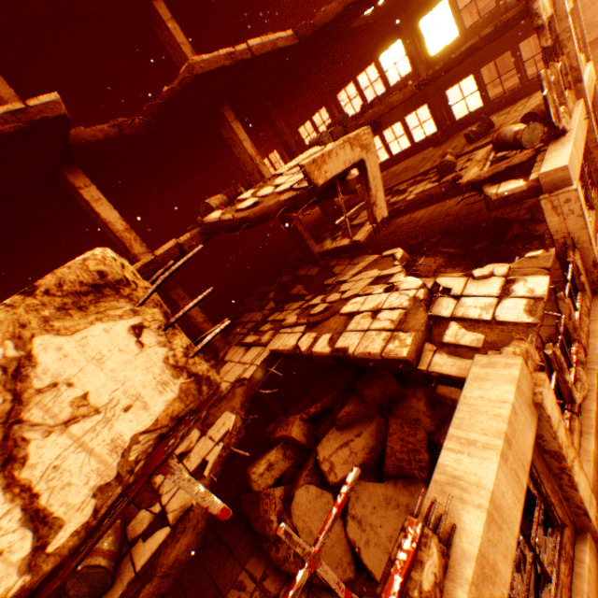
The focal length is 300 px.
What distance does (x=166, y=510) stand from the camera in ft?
14.6

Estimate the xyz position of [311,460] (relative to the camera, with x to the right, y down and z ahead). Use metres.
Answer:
(0.27, 3.41, 6.33)

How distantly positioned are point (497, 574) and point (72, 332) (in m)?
3.16

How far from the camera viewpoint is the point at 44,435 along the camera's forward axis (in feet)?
2.85

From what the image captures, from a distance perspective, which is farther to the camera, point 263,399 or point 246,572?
point 263,399

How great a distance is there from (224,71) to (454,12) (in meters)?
11.1

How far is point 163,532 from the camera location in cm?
412

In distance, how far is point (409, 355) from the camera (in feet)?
14.1

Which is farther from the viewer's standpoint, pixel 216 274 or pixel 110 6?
pixel 216 274

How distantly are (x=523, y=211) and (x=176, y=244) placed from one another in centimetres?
1227

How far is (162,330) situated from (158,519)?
4.90m

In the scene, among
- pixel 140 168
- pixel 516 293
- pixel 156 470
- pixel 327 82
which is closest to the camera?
pixel 156 470

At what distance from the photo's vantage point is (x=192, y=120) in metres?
9.05

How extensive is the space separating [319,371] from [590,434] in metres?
6.91

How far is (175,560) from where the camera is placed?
12.6 ft

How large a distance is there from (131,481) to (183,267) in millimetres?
16012

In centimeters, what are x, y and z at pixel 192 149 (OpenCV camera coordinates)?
(-421, -586, 1177)

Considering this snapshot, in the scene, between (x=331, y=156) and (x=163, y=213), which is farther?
(x=163, y=213)

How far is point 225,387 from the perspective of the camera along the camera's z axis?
655 centimetres

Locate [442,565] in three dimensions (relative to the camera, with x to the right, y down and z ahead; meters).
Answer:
(0.96, 1.79, 2.01)

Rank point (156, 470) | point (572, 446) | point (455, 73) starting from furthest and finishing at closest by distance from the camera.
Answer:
point (455, 73) → point (572, 446) → point (156, 470)

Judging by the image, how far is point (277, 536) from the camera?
18.4 feet

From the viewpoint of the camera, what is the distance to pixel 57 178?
707 cm
